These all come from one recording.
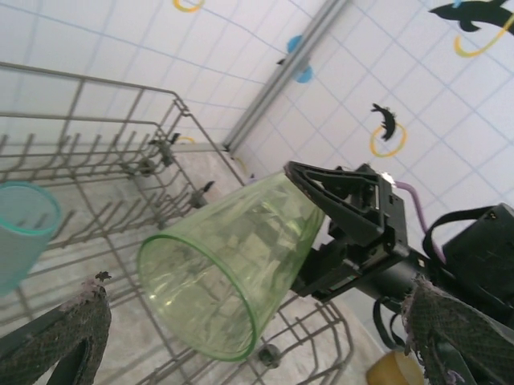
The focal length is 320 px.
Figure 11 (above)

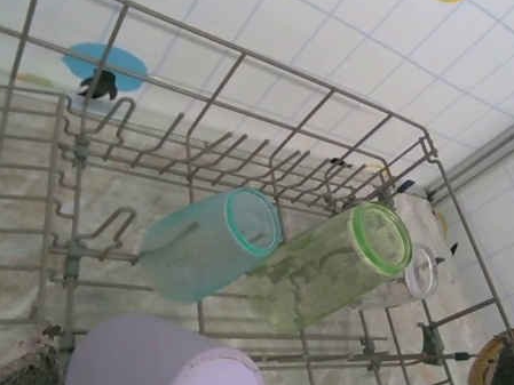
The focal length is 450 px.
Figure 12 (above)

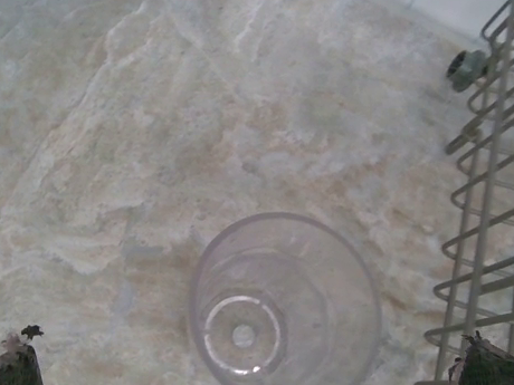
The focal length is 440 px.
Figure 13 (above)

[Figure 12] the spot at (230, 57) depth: 0.529 meters
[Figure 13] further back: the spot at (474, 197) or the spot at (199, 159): The spot at (474, 197)
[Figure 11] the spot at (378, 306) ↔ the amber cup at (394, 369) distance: 0.369 meters
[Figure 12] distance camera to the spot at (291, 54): 0.539 meters
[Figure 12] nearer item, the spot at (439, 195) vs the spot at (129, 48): The spot at (129, 48)
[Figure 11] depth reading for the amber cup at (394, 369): 0.537 meters
